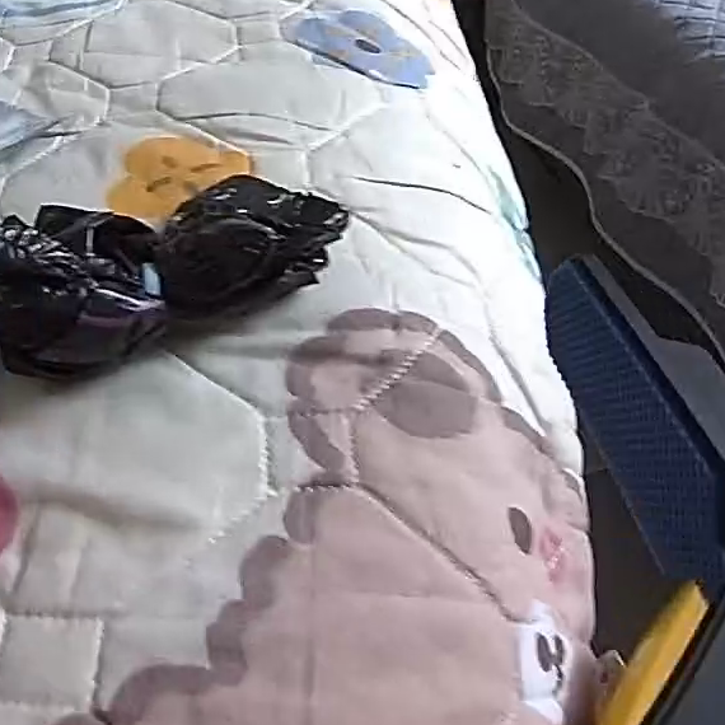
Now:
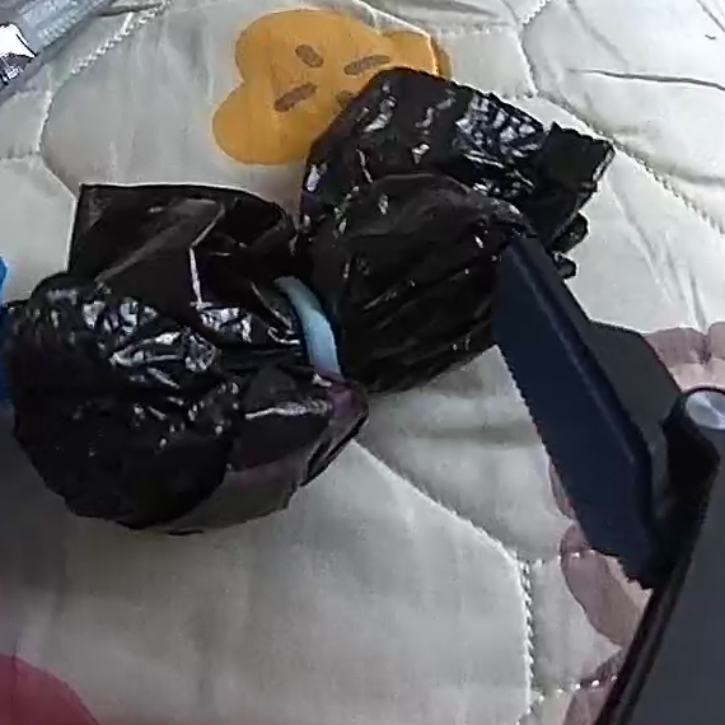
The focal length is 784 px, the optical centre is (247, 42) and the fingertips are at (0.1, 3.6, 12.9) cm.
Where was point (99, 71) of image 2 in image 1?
[37, 168]
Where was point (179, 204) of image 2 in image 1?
[87, 214]
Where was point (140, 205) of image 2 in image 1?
[59, 216]
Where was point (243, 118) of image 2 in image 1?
[126, 194]
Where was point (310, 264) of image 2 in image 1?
[156, 253]
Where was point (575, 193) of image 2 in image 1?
[316, 231]
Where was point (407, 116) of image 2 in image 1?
[222, 192]
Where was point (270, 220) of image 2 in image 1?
[138, 231]
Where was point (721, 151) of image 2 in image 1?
[440, 228]
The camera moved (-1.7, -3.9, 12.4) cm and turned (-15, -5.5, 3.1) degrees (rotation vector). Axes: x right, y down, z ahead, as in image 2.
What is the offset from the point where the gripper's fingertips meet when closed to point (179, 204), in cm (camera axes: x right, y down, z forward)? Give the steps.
In image 1: (87, 214)
Lens distortion: small
Without the rotation = (87, 214) rotated by (15, 5.5, -3.1) degrees = (171, 11)
Shift in y = 11 - 204 = -193 px
Pixels from centre = 11 - 42 = -31 px
Depth = (focal length · move down - pixels from centre · move ahead) / shift = (784 · (-3.9) - (-31) · 12.4) / (-193) = (-3057.6 - (-384.4)) / (-193) = -2673.2 / (-193) = 13.9 cm
Right of the camera = (x - centre x) · depth / focal length = (179 - 247) · 13.9 / 784 = -1.2 cm
Down from the camera = (y - centre y) · depth / focal length = (204 - 42) · 13.9 / 784 = 2.9 cm
Offset = (right, down, depth) - fingertips = (-1.2, 2.9, 13.9) - (0.1, 3.6, 12.9) = (-1.3, -0.7, 1.0) cm
Between the fingers? maybe
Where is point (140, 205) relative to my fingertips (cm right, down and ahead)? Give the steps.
In image 1: (59, 216)
Lens distortion: small
Without the rotation = (59, 216) rotated by (15, 5.5, -3.1) degrees = (145, 14)
Shift in y = 14 - 205 = -191 px
Pixels from centre = 14 - 42 = -28 px
Depth = (focal length · move down - pixels from centre · move ahead) / shift = (784 · (-3.9) - (-28) · 12.4) / (-191) = (-3057.6 - (-347.2)) / (-191) = -2710.4 / (-191) = 14.2 cm
Right of the camera = (x - centre x) · depth / focal length = (140 - 247) · 14.2 / 784 = -1.9 cm
Down from the camera = (y - centre y) · depth / focal length = (205 - 42) · 14.2 / 784 = 3.0 cm
Offset = (right, down, depth) - fingertips = (-1.9, 3.0, 14.2) - (0.1, 3.6, 12.9) = (-2.0, -0.6, 1.3) cm
Between the fingers? maybe
